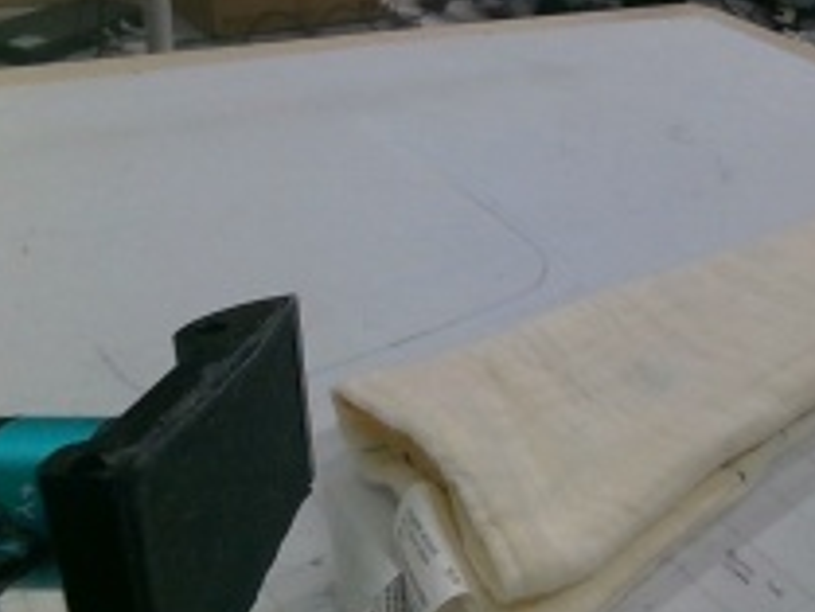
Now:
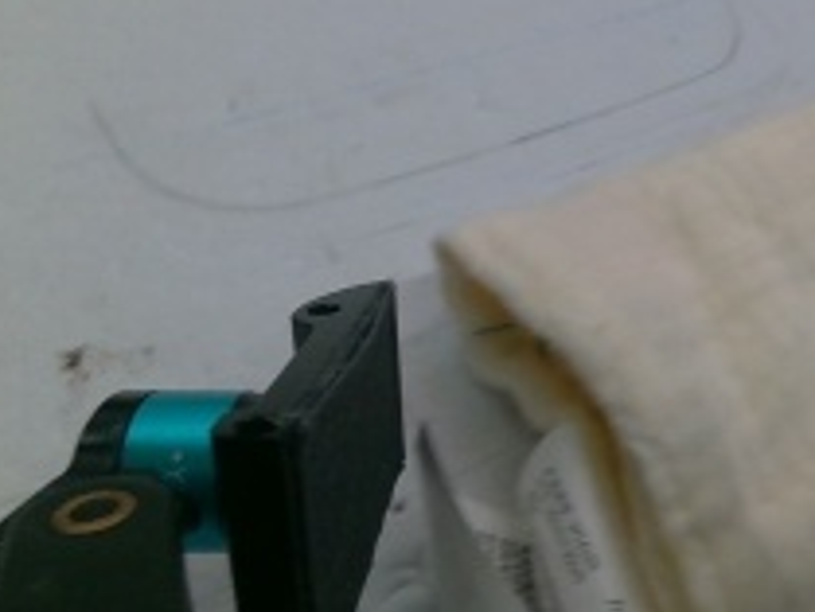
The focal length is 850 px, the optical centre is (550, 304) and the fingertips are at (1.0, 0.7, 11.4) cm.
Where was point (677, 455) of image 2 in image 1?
[480, 480]
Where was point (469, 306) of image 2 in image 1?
[357, 433]
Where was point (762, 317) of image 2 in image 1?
[548, 421]
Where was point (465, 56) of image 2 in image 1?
[354, 297]
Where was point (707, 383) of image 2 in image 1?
[510, 456]
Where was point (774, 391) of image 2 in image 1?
[557, 461]
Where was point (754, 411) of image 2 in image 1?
[544, 473]
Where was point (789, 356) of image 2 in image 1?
[567, 441]
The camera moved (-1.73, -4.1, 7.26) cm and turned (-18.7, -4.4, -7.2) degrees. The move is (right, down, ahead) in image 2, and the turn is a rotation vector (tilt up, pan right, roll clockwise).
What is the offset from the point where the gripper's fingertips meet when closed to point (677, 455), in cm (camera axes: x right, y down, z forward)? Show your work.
Match in image 1: (480, 480)
Lens distortion: small
Without the rotation = (480, 480) rotated by (18.7, 4.4, 7.2) degrees = (543, 194)
Parallax in y = 194 - 455 = -261 px
Pixels from centre = 194 - 304 = -110 px
Depth = (focal length * move down - pixels from centre * move ahead) / parallax = (850 * (-4.1) - (-110) * 7.26) / (-261) = (-3485 - (-798.6)) / (-261) = -2686.4 / (-261) = 10.3 cm
Right of the camera = (x - centre x) * depth / focal length = (677 - 550) * 10.3 / 850 = 1.5 cm
Down from the camera = (y - centre y) * depth / focal length = (455 - 304) * 10.3 / 850 = 1.8 cm
Offset = (right, down, depth) - fingertips = (1.5, 1.8, 10.3) - (1.0, 0.7, 11.4) = (0.5, 1.1, -1.1) cm
Between the fingers? yes
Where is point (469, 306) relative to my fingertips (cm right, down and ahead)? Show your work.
Match in image 1: (357, 433)
Lens distortion: small
Without the rotation = (357, 433) rotated by (18.7, 4.4, 7.2) degrees = (427, 133)
Parallax in y = 133 - 306 = -173 px
Pixels from centre = 133 - 304 = -171 px
Depth = (focal length * move down - pixels from centre * move ahead) / parallax = (850 * (-4.1) - (-171) * 7.26) / (-173) = (-3485 - (-1241.46)) / (-173) = -2243.54 / (-173) = 13.0 cm
Right of the camera = (x - centre x) * depth / focal length = (469 - 550) * 13.0 / 850 = -1.2 cm
Down from the camera = (y - centre y) * depth / focal length = (306 - 304) * 13.0 / 850 = 0.0 cm
Offset = (right, down, depth) - fingertips = (-1.2, 0.0, 13.0) - (1.0, 0.7, 11.4) = (-2.2, -0.7, 1.6) cm
Between the fingers? no
